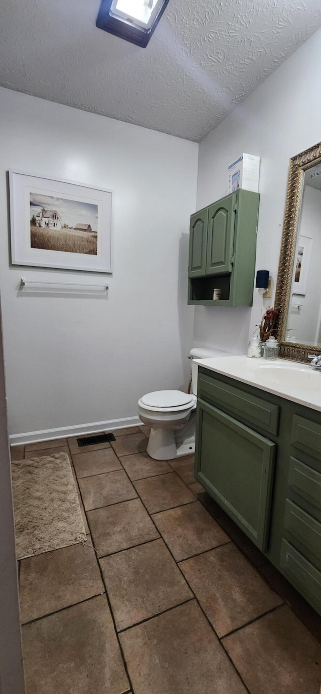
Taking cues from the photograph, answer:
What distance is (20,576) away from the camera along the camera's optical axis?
119 cm

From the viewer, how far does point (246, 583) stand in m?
1.18

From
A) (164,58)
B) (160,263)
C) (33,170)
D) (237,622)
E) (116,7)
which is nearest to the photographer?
(237,622)

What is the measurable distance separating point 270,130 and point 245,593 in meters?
2.36

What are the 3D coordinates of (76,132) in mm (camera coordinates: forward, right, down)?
(2090, -605, -1555)

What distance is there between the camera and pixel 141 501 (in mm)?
1626

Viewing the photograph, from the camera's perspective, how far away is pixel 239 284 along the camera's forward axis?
1.88 m

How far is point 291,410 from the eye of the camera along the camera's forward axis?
1009mm

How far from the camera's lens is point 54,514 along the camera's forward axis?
152cm

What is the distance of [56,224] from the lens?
2.10 meters

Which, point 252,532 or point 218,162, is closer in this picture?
point 252,532

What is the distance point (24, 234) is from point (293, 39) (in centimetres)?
189

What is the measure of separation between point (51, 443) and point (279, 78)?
111 inches

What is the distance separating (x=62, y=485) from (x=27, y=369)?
0.89 meters

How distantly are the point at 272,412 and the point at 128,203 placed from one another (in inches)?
78.2

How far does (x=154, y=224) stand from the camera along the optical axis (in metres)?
2.43

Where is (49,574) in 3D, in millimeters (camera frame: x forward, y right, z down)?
(1206, -462, 952)

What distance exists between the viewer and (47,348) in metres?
2.22

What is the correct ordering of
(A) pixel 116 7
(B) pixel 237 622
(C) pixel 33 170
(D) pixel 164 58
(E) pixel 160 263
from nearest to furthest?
1. (B) pixel 237 622
2. (A) pixel 116 7
3. (D) pixel 164 58
4. (C) pixel 33 170
5. (E) pixel 160 263

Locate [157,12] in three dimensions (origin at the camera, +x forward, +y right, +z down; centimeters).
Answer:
(134, -1, -156)

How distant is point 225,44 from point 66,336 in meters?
2.00

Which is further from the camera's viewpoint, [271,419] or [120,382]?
[120,382]

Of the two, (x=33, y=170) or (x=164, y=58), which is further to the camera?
(x=33, y=170)
